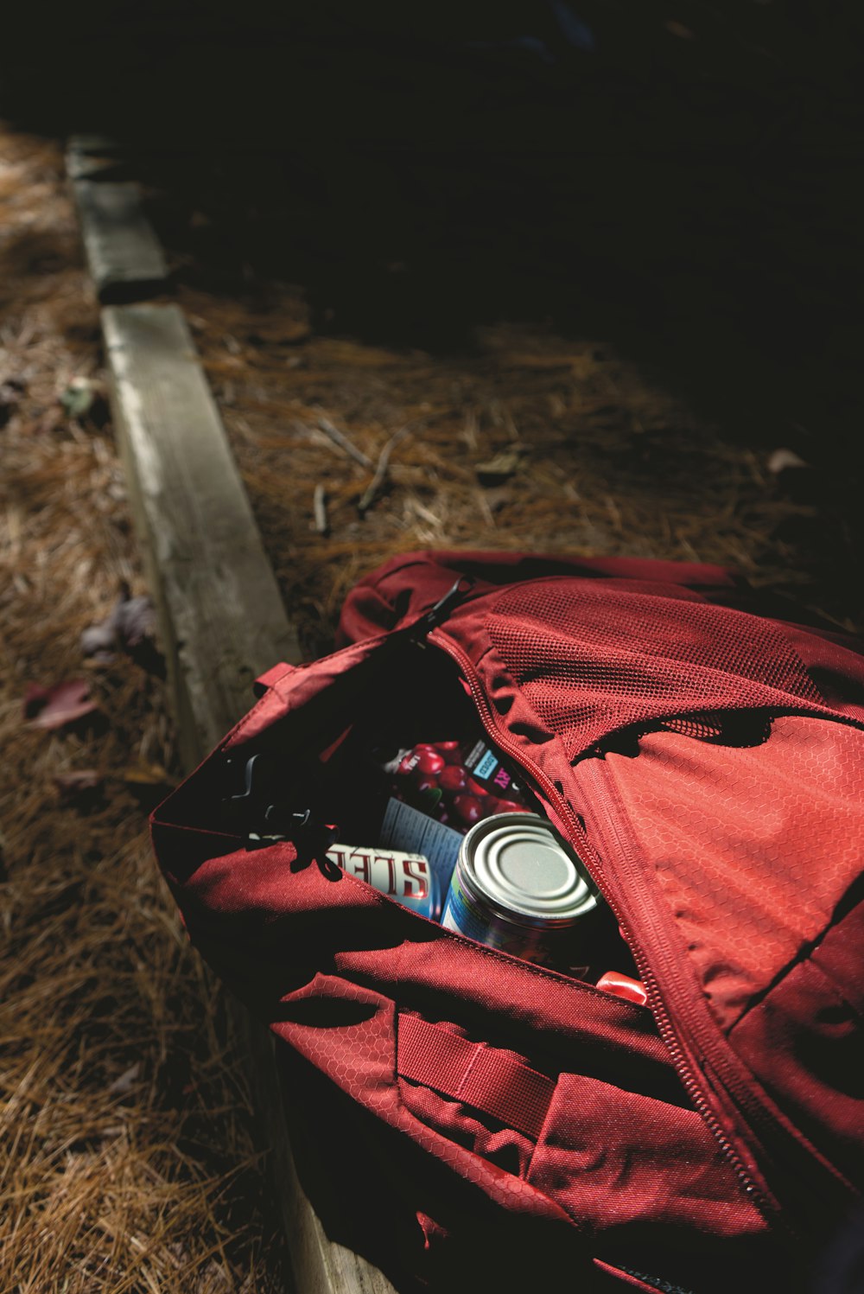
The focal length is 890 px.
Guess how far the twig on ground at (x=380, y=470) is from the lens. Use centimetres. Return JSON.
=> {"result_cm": 96.6}
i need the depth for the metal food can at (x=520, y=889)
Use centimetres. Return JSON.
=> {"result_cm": 48.9}
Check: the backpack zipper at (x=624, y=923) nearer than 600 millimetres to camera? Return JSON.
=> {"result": true}
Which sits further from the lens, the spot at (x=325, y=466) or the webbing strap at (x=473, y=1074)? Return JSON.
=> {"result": "spot at (x=325, y=466)"}
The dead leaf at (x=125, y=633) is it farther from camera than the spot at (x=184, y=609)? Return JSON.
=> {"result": true}
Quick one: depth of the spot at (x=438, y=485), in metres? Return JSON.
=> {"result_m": 0.969}
